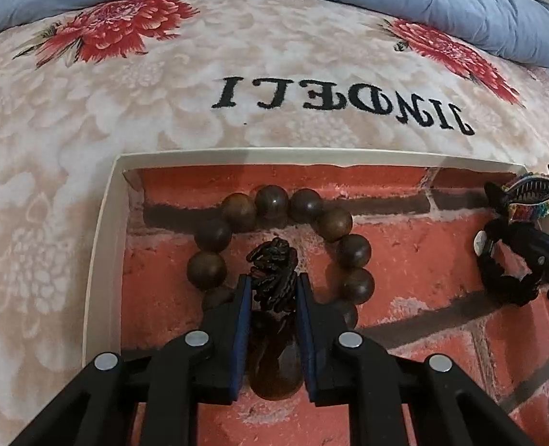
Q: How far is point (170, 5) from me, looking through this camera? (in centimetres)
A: Looks like 36.4 cm.
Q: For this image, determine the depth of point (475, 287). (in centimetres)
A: The depth is 16.6 cm.
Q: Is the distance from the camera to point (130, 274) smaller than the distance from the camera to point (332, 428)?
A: no
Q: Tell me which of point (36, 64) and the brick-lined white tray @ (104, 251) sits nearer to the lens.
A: It's the brick-lined white tray @ (104, 251).
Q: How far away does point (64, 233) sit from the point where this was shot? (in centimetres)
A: 14.7 cm from the camera.
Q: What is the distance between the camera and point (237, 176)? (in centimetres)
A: The camera is 16.4 cm from point (237, 176).
